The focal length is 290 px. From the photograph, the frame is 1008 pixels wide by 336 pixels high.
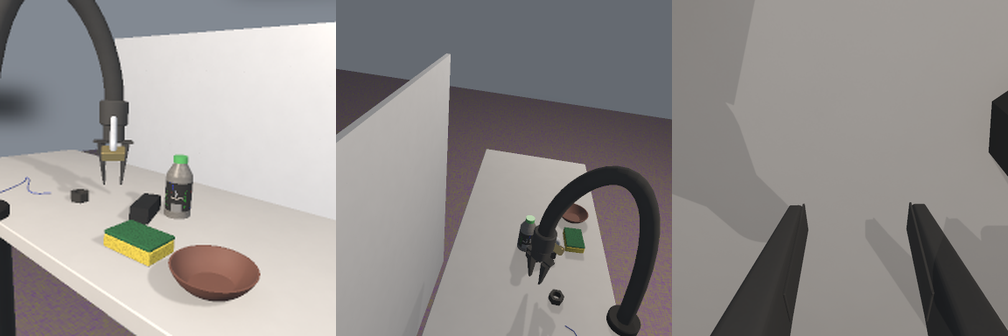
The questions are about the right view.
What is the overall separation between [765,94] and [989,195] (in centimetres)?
10.6

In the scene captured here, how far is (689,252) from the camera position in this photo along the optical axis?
0.160m

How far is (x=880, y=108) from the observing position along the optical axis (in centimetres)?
11.3

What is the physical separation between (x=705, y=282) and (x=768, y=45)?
0.461ft

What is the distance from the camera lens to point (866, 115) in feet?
0.376

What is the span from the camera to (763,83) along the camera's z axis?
11.0cm

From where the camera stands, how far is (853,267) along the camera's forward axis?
0.162 metres

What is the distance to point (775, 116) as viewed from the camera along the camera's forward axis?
0.382 feet

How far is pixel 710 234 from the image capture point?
0.501 ft

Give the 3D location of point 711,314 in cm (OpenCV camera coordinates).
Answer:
(-8.2, 9.3, 19.0)

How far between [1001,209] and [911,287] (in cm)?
6.9

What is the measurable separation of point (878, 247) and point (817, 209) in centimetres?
4.0

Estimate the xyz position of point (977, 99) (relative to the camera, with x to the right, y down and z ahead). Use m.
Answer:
(0.052, -0.026, 0.109)

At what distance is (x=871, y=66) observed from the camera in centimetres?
10.5

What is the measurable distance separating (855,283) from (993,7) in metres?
0.146

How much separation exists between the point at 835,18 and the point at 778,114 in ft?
0.134

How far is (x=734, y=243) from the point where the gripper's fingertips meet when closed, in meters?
0.086

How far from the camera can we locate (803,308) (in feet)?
0.603

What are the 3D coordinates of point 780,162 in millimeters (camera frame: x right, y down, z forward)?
(-26, -3, 128)
